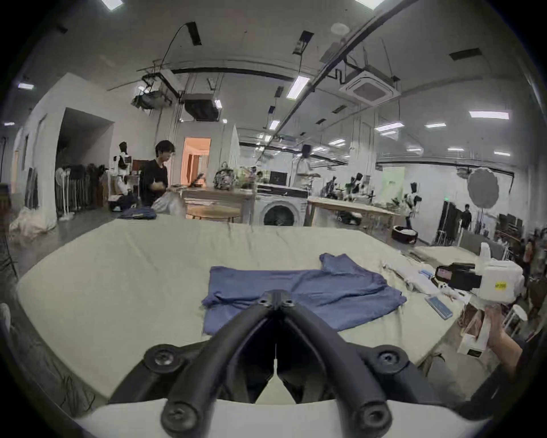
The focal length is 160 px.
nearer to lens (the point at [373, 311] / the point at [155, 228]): The point at [373, 311]
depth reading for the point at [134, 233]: 25 inches
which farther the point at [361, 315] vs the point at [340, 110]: The point at [340, 110]
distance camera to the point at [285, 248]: 33 inches
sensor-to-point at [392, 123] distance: 143 inches
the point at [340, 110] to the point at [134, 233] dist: 372 inches
